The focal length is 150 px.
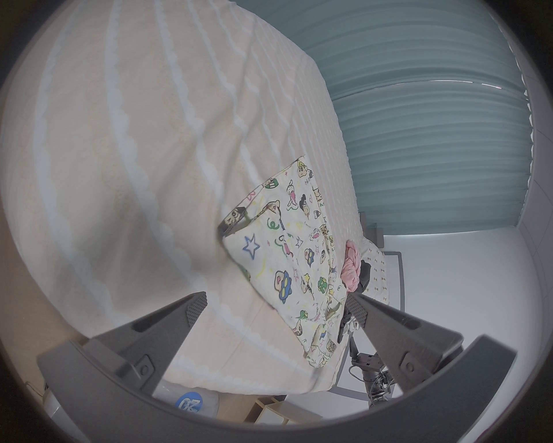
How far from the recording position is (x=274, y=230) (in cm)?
22.0

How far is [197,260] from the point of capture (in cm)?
13.9

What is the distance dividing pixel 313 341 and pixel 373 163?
152.5cm

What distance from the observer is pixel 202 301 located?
0.09 metres

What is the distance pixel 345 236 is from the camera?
74.2 centimetres

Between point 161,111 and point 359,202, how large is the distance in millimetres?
1828

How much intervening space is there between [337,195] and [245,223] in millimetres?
587

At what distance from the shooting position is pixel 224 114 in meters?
0.17

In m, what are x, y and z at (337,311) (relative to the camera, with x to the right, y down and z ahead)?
(0.226, 0.334, 0.478)

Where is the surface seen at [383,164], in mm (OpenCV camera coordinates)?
(1038, -549, 1202)

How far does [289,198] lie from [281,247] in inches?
4.43

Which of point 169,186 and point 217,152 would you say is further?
point 217,152

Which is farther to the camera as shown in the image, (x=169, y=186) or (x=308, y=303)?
(x=308, y=303)

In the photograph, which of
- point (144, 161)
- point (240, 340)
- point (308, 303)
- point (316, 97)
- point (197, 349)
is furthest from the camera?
point (316, 97)

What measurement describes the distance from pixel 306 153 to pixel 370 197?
1460 mm

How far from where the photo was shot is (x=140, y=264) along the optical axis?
9.5 centimetres

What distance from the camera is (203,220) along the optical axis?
5.86 inches

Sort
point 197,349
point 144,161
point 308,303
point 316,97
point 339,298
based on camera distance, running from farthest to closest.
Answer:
point 316,97
point 339,298
point 308,303
point 197,349
point 144,161

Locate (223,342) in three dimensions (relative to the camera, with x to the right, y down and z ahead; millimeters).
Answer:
(-66, 152, 151)

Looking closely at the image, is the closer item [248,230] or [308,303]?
[248,230]

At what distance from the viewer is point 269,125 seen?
0.25m

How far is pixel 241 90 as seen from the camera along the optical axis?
19.0 centimetres

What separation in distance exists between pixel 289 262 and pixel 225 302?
0.12 meters
